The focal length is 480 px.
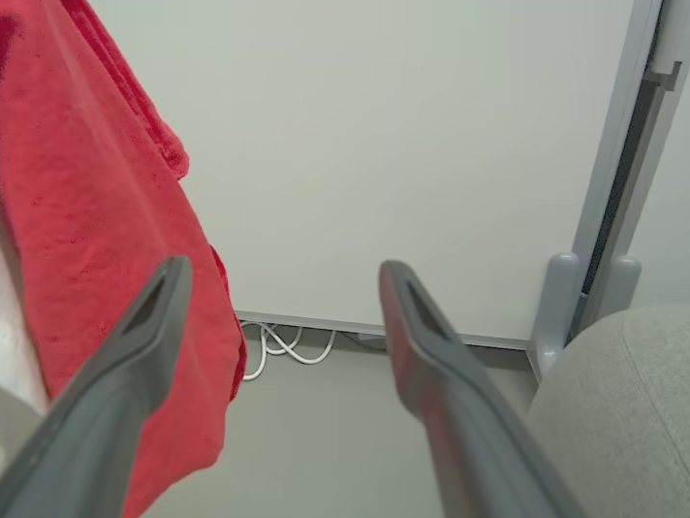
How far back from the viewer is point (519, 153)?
2.142ft

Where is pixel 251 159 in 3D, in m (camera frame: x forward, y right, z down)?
(0.697, -0.140, -0.150)

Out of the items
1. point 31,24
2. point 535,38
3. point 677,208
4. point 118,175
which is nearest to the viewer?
point 31,24

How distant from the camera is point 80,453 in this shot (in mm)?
61

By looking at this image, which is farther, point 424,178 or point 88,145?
point 424,178

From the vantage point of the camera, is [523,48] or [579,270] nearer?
[523,48]

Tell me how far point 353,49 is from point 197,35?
213mm

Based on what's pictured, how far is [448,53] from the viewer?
60.1cm

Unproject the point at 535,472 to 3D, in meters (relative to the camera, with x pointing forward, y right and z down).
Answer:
(0.065, 0.025, 0.028)

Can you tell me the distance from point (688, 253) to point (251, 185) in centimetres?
62.6

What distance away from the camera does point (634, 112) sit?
61.9 centimetres

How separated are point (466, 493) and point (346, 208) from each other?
0.663m

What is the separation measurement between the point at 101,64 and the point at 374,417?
683mm

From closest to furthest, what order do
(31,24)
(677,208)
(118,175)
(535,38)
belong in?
1. (31,24)
2. (118,175)
3. (535,38)
4. (677,208)

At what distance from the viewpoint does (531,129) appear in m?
0.636

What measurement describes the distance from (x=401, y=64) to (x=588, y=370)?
41.6 centimetres

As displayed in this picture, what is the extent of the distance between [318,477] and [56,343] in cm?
59.6

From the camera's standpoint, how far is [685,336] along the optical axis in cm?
38.2

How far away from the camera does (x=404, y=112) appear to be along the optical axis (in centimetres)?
64.0

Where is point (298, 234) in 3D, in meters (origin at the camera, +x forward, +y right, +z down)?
(0.750, -0.074, -0.040)

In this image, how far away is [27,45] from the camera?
4.32 inches

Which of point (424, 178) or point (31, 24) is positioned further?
point (424, 178)

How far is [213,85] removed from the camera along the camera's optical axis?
65.0 centimetres
